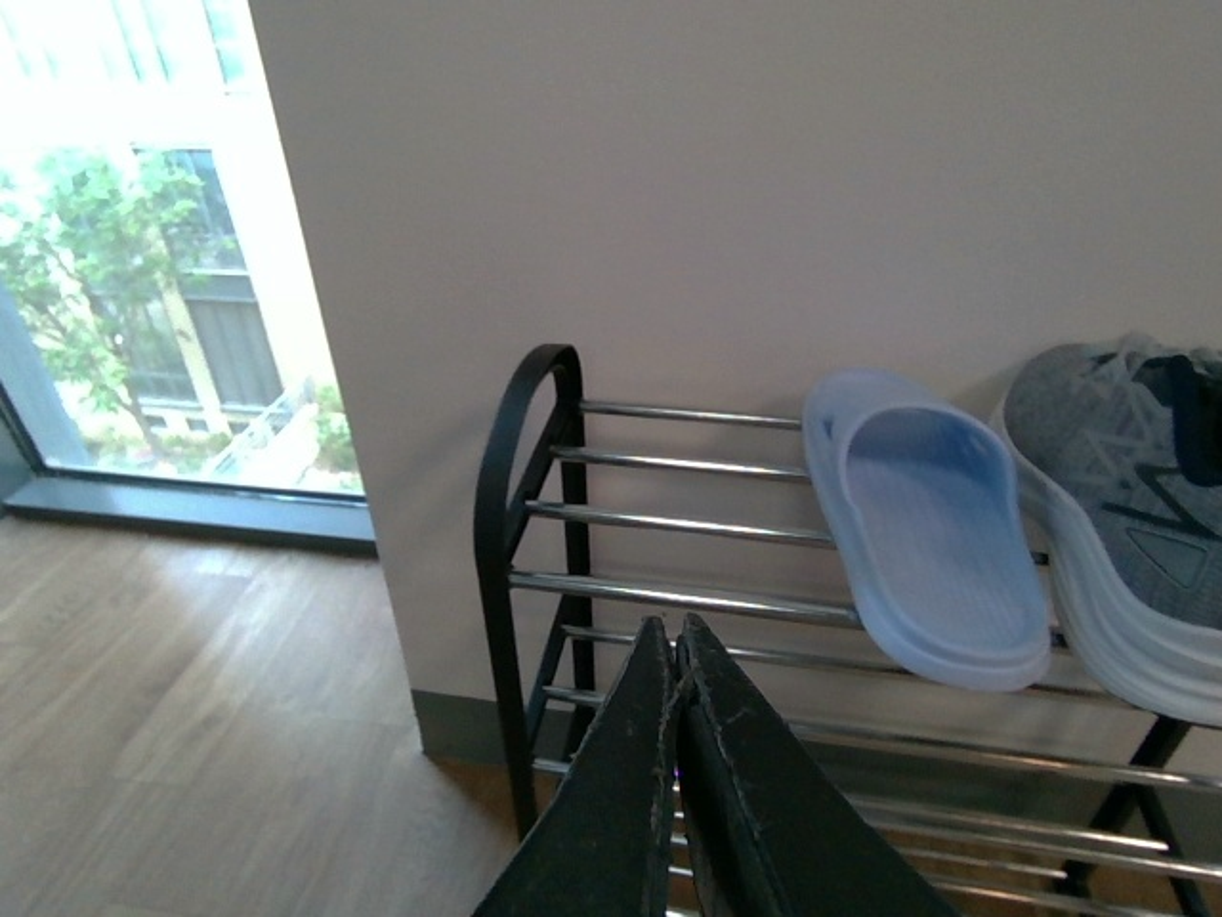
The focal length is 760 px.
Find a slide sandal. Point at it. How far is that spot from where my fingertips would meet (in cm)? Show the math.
Where the fingertips would meet: at (671, 638), depth ≈ 10.0 cm
Slide sandal: at (913, 478), depth ≈ 42.3 cm
Ahead = object depth − fingertip depth = 42.3 − 10.0 = 32.3 cm
Right of the fingertips ≈ 16.1 cm
Down from the fingertips ≈ -1.6 cm
Straight-line distance = √(ahead² + right² + down²) = √(32.3² + 16.1² + (-1.6)²) = 36.1 cm
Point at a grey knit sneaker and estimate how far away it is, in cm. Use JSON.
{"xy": [1110, 428], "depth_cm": 36.0}
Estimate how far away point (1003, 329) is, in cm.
49.5
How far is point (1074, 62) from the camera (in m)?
0.410
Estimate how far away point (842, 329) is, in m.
0.513
